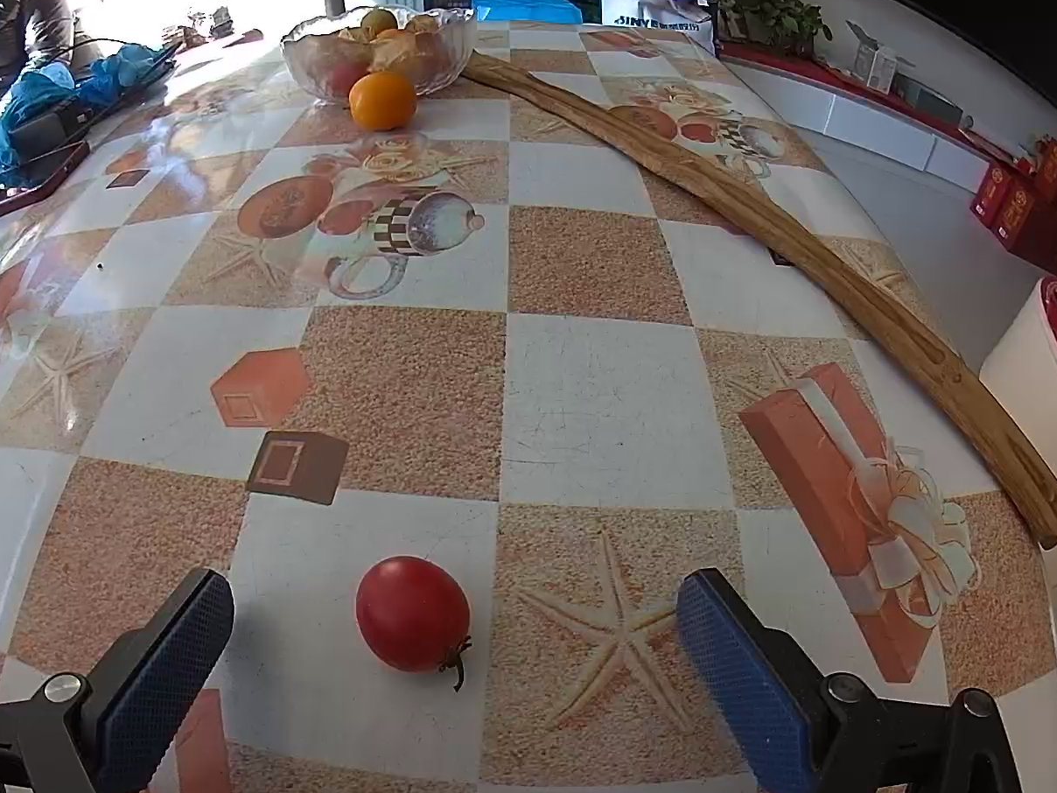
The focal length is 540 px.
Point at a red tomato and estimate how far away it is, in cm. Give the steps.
Position in the image: (410, 607)
Endpoints: (356, 595), (468, 633)
Span in the image = √((468 − 356)² + (633 − 595)²) = 118 px
Physical span ≈ 2.3 cm
Distance = focal length × physical span / span in the image = 540 × 2.3 / 118 = 10.5 cm
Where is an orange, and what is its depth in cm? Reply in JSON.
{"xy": [381, 98], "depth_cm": 23.8}
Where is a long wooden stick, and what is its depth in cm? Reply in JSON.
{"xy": [901, 335], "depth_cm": 14.1}
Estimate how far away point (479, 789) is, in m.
0.090
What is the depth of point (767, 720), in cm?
6.3
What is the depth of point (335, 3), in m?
1.087
